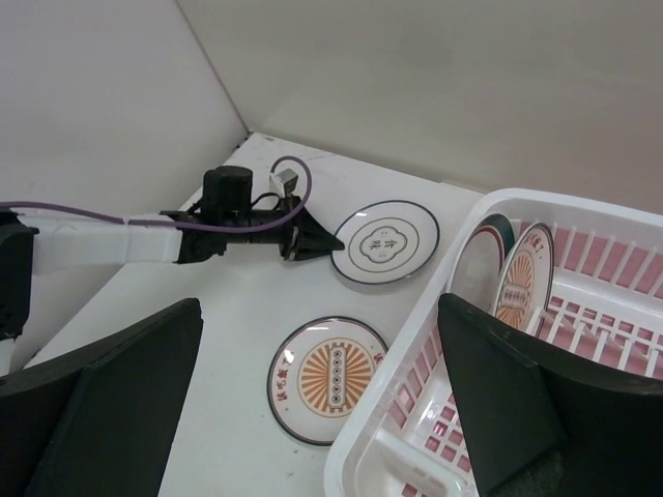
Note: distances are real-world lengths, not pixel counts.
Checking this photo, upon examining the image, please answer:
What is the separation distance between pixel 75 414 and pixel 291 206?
1.981 ft

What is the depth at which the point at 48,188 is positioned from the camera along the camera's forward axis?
2.365ft

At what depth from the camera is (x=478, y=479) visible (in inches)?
4.28

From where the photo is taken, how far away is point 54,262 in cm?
44.1

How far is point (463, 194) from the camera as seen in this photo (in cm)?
69.8

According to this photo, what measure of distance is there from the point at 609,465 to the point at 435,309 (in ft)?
1.286

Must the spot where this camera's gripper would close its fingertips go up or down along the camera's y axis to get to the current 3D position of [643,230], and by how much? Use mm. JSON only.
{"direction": "up", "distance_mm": 42}

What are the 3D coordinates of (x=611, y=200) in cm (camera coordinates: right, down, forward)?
(38.6, -7.1, 56.2)

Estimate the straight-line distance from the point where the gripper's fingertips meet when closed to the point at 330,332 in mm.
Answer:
468

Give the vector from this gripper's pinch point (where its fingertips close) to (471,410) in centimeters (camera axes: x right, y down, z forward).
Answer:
(4.3, 2.5, -3.7)

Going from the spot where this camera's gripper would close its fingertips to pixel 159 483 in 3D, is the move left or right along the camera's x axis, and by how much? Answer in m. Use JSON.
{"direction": "left", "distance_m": 0.043}

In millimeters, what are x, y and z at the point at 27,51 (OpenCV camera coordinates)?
(-476, -312, 630)

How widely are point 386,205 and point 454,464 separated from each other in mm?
419

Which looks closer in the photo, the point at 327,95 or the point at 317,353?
the point at 317,353

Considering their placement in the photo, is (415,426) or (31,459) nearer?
(31,459)

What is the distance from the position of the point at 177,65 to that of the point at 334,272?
0.547 metres

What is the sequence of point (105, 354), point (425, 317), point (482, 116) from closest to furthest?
point (105, 354) → point (425, 317) → point (482, 116)

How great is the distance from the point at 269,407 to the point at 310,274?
218 mm

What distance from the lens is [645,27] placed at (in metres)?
0.391

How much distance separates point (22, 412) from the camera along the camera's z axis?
0.210ft

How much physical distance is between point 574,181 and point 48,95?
2.744 ft

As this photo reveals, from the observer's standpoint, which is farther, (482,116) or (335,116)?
(335,116)

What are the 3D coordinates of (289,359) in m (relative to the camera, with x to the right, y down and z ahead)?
(-0.064, 0.158, 0.597)

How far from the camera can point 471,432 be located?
11.3 centimetres

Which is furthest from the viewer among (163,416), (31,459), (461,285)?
(461,285)

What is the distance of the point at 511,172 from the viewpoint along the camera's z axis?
627 millimetres

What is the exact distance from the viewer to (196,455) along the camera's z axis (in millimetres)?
560
